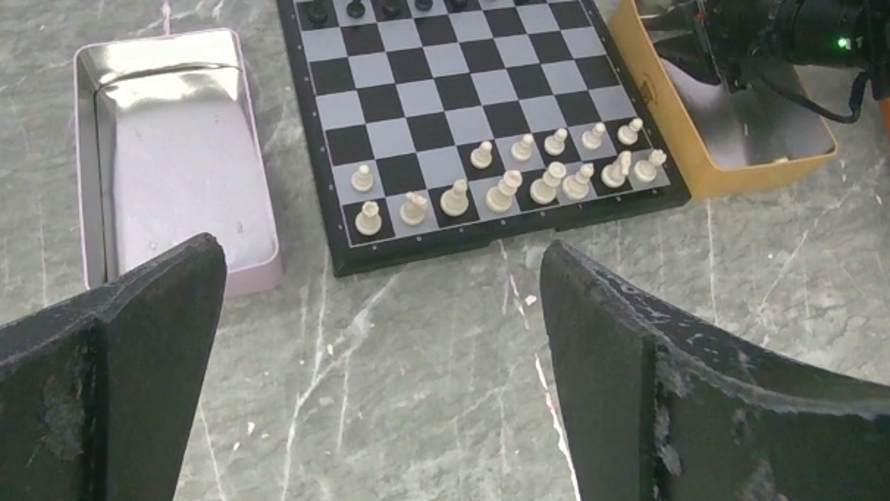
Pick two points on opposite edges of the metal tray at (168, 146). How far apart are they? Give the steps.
Actual span ≈ 12.2 cm
Edge pixels: (80, 180), (259, 158)
Span in the image = √((259 − 80)² + (180 − 158)²) = 180 px
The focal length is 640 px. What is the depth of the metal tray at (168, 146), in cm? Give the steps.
Distance = focal length × actual span ÷ span in the image = 640 × 12.2 ÷ 180 = 43.4 cm
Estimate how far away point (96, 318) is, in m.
0.09
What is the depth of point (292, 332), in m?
0.42
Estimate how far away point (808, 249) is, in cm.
50.2
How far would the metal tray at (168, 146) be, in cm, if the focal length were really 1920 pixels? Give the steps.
Distance = focal length × actual span ÷ span in the image = 1920 × 12.2 ÷ 180 = 130.1 cm
